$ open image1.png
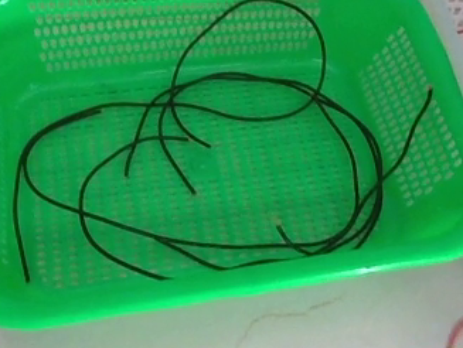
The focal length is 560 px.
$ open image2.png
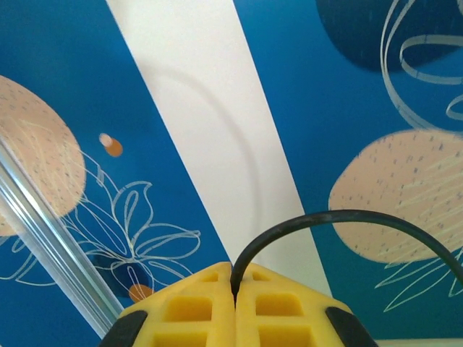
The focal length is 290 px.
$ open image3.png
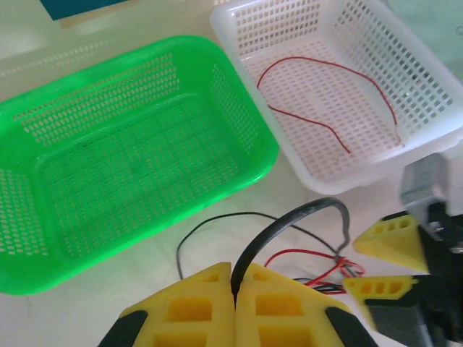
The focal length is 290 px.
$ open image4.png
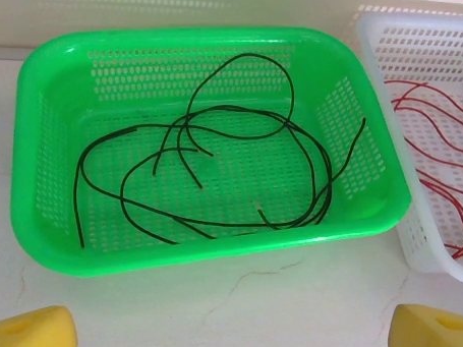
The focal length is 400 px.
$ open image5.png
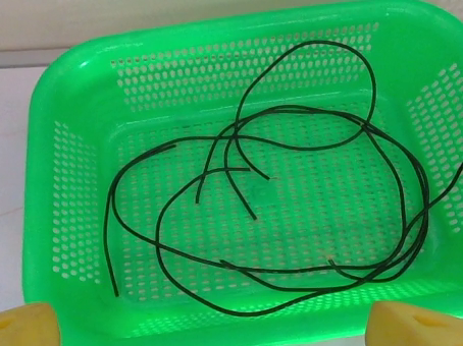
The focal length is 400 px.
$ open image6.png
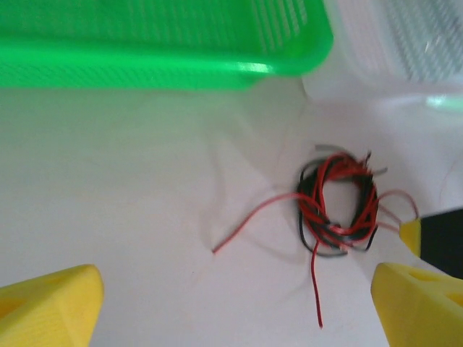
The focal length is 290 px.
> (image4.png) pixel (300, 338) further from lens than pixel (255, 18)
Nope
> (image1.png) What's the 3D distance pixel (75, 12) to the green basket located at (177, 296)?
9.8 in
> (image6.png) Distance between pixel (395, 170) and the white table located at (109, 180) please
14.3 in
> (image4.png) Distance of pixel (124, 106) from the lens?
19.5 in
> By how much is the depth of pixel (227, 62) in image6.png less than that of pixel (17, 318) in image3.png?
6.0 in
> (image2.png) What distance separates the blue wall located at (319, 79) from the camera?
10.9 in
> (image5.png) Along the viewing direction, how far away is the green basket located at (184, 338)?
10.1 in
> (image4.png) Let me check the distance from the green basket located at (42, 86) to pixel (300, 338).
14.4 in
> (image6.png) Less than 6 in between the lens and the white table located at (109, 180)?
Nope
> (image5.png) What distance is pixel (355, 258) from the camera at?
14.4 in
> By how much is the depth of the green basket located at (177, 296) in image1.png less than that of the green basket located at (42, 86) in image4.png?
3.5 in
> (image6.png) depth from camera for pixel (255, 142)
12.4 in
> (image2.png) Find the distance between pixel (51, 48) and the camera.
12.8 in
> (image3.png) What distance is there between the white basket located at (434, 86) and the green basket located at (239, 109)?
11.0 in
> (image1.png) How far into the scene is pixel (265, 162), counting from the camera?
18.7 in
